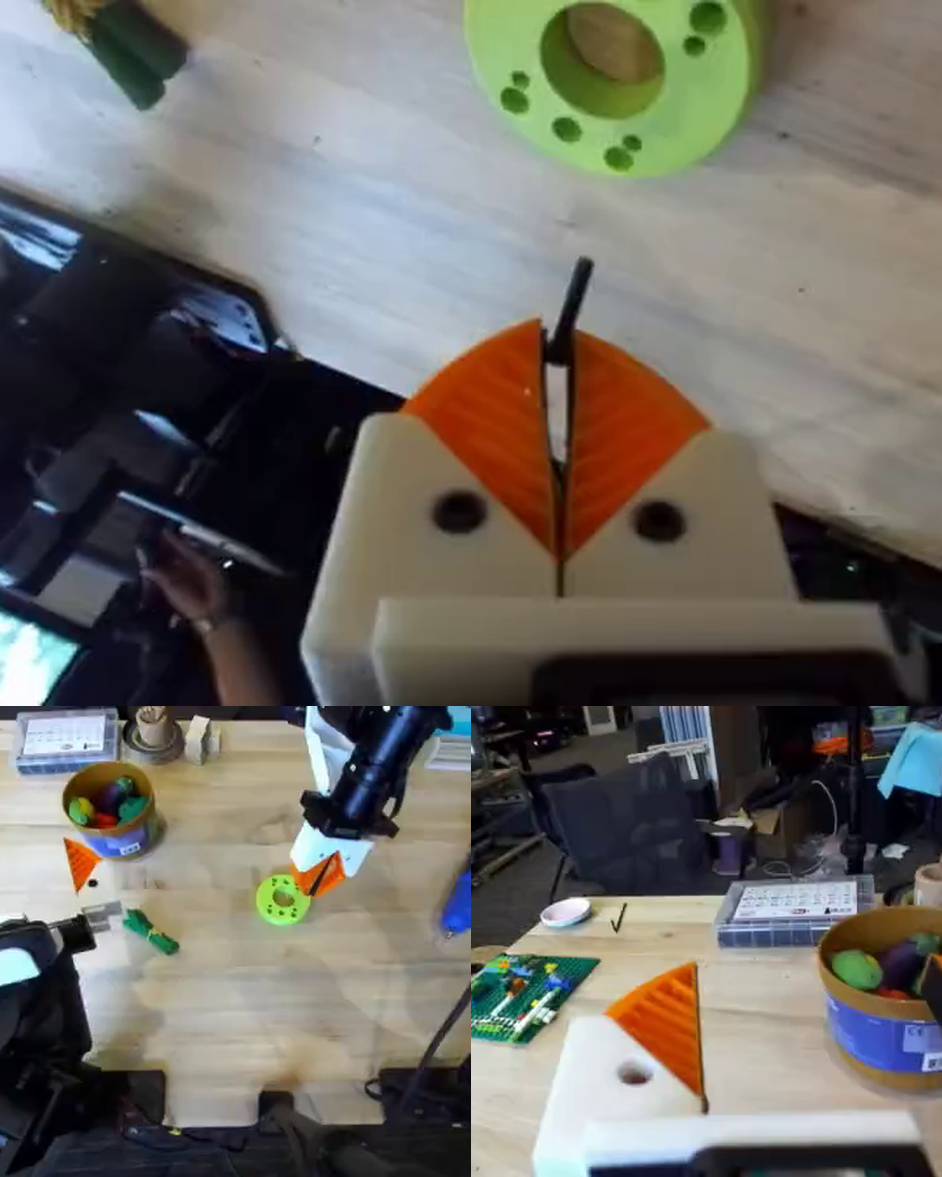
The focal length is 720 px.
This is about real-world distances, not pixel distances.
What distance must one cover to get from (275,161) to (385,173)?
0.06 meters

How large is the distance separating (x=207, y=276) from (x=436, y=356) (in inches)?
6.15

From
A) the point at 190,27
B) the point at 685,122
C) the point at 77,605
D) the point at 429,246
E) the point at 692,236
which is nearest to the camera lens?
the point at 685,122

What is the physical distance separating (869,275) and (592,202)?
10.6 cm

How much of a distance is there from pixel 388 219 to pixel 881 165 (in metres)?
0.21

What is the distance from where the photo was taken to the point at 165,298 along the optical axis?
0.51m

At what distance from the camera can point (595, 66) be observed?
0.22m

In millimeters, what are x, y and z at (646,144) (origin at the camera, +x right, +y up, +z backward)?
(55, 66, -220)

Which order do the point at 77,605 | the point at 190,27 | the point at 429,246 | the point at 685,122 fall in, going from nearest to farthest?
the point at 685,122 < the point at 190,27 < the point at 429,246 < the point at 77,605

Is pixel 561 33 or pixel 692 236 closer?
pixel 561 33

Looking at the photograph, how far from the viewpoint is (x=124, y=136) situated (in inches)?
15.00

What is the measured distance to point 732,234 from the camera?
260 mm

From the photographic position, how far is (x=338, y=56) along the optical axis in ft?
0.89

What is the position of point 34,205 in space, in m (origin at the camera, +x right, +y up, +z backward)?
(-0.280, 0.096, -0.492)

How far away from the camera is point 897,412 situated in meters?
0.30

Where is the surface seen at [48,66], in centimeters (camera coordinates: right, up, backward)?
(-19.9, 13.6, -36.0)

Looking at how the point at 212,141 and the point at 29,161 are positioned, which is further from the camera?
the point at 29,161

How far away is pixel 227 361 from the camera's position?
0.57m

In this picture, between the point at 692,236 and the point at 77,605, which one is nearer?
the point at 692,236

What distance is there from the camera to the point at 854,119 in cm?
20.3

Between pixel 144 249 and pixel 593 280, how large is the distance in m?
0.31

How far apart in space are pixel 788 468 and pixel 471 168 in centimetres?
23.7

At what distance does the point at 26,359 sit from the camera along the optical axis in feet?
1.43
